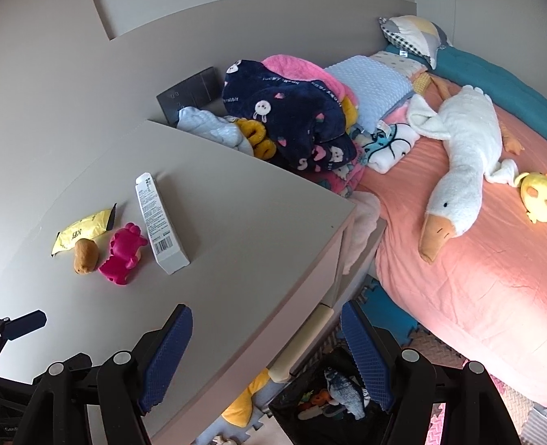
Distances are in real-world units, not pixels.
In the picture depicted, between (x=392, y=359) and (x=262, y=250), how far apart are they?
6.88 inches

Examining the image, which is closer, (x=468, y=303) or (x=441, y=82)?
(x=468, y=303)

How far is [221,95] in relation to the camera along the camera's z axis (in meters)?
0.595

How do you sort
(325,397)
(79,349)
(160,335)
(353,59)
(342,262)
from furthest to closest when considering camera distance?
(353,59)
(325,397)
(342,262)
(79,349)
(160,335)

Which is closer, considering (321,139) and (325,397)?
(321,139)

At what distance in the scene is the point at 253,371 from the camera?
0.264 metres

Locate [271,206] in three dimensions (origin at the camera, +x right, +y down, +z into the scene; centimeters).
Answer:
(-0.2, -1.7, 26.6)

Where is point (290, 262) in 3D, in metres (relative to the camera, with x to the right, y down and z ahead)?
(0.016, 0.036, 0.225)

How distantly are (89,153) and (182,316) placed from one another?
0.503 metres

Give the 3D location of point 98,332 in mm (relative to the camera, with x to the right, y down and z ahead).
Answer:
(-189, 114, 201)

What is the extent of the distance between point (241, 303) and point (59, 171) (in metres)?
0.477

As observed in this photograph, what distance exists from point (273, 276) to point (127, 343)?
16.1cm

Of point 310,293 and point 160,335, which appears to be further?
point 310,293

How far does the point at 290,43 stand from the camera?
686mm

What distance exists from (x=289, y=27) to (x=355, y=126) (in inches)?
16.29

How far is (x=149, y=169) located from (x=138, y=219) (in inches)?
3.96

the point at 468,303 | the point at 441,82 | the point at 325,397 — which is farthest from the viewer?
the point at 441,82

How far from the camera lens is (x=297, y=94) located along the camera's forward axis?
17.62 inches

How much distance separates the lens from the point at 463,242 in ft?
1.635

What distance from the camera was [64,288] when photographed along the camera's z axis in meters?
0.240

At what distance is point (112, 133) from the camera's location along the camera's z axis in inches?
17.04

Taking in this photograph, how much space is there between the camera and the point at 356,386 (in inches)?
25.43

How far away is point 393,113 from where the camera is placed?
26.57 inches
